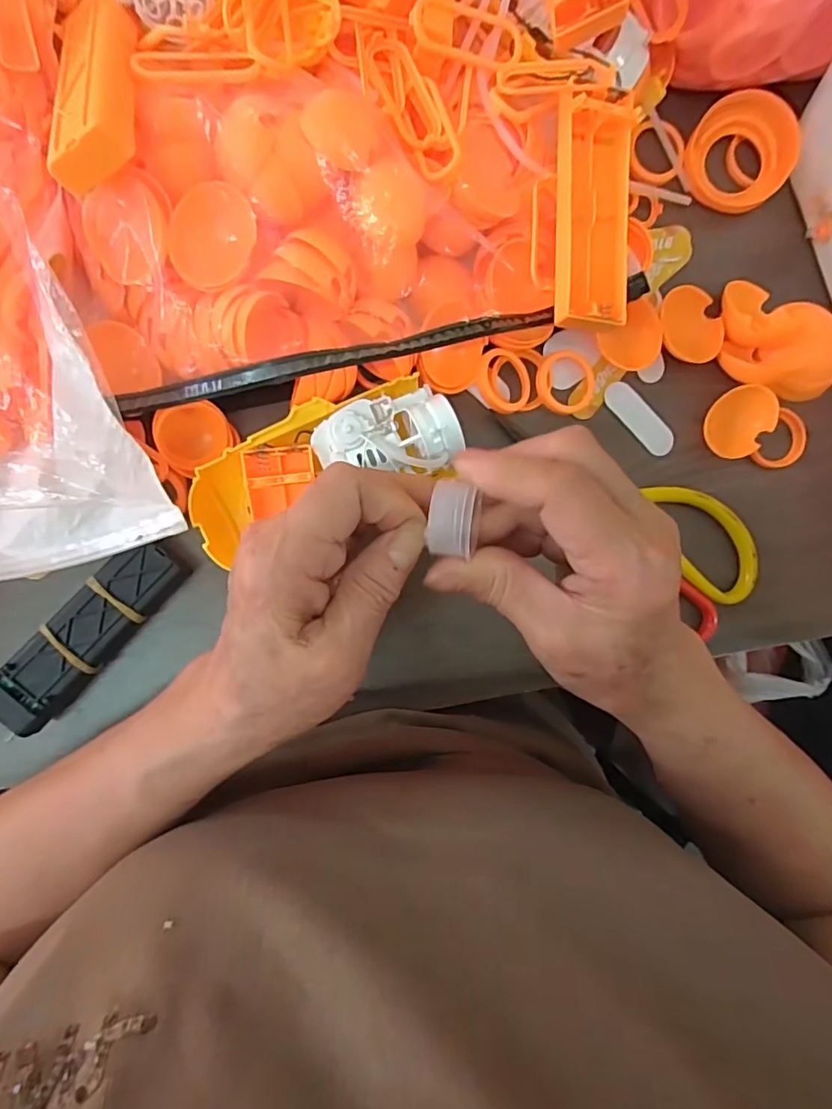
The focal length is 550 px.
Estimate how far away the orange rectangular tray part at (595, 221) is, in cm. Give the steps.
Edge pixels: (595, 91), (590, 327)
True size ≈ 11.4 cm
Size in the image = √((595 − 590)² + (327 − 91)²) = 236 px
Distance from the camera = focal length × true size / size in the image = 550 × 11.4 / 236 = 26.6 cm
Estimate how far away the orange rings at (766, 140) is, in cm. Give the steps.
Edge pixels: (740, 90), (740, 214)
True size ≈ 7.2 cm
Size in the image = 214 − 90 = 124 px
Distance from the camera = focal length × true size / size in the image = 550 × 7.2 / 124 = 31.9 cm
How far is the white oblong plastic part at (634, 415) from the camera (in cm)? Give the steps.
Edge pixels: (608, 386), (670, 451)
True size ≈ 5.2 cm
Size in the image = √((670 − 608)² + (451 − 386)²) = 90 px
Distance from the camera = focal length × true size / size in the image = 550 × 5.2 / 90 = 31.8 cm
